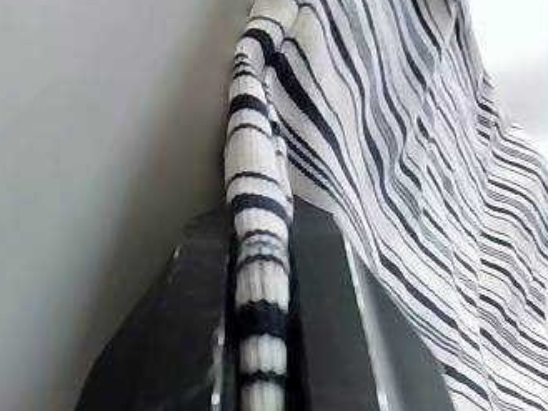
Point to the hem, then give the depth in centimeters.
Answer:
(265, 185), 8.1 centimeters

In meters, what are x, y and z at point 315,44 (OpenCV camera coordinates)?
(0.009, -0.034, 0.105)

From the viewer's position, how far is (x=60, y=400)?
71 mm

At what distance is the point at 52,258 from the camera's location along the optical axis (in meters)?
0.071

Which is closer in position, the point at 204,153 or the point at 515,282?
the point at 204,153

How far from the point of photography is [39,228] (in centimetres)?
7.0

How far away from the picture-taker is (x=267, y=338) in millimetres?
65

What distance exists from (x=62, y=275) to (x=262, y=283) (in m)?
0.028

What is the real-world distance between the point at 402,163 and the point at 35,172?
0.107m

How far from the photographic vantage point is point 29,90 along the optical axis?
7.0cm

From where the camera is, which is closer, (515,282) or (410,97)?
(410,97)

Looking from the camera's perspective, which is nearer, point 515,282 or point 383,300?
point 383,300

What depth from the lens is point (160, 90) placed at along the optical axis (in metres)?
0.084

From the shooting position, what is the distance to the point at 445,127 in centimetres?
18.3

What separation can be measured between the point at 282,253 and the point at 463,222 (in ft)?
0.474

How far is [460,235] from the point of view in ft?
0.631

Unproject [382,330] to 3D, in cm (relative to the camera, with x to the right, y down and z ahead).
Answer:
(1.3, 1.5, 6.3)

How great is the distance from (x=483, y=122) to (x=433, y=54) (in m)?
0.079
